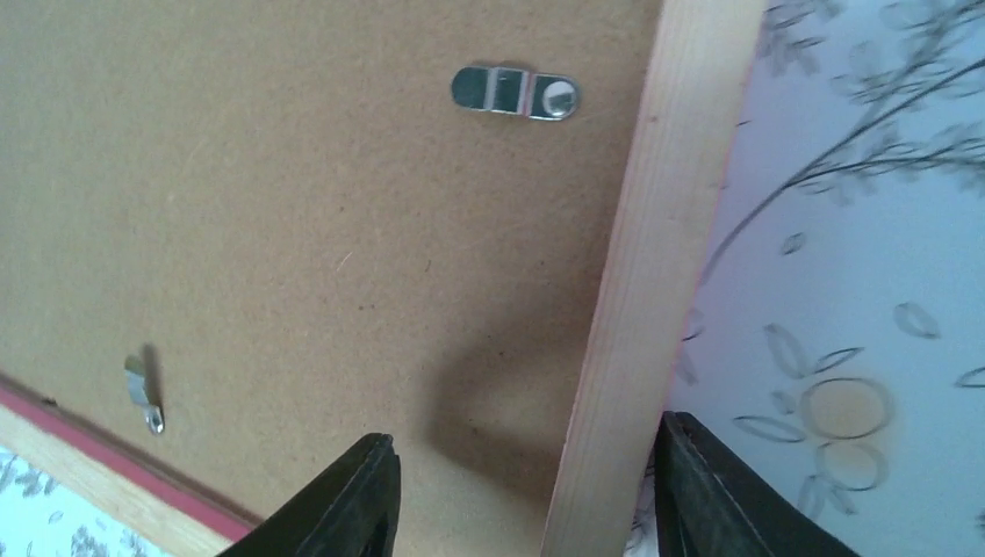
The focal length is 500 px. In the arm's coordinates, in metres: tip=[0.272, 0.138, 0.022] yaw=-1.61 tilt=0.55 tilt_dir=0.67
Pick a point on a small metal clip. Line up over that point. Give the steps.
Small metal clip: at (490, 89)
Spot straight below the gripper: (525, 440)
Gap right in the picture ≈ -0.005 m
Gap up in the picture ≈ 0.074 m
Picture right, in the arm's axes = (cos(yaw), sin(yaw)) = (cos(-1.61), sin(-1.61)) = (-0.039, -0.999)
Picture up, in the arm's axes = (-sin(yaw), cos(yaw)) = (0.999, -0.039)
Move = gap right × picture right + gap up × picture up = -0.005 × (-0.039, -0.999) + 0.074 × (0.999, -0.039) = (0.074, 0.002) m
Goal = tip + move = (0.272, 0.138) + (0.074, 0.002) = (0.346, 0.140) m
Distance to move = √(0.074² + 0.002²) = 0.074 m
Lined up before the move (within 0.02 m)? 0.074 ≥ 0.02, so no
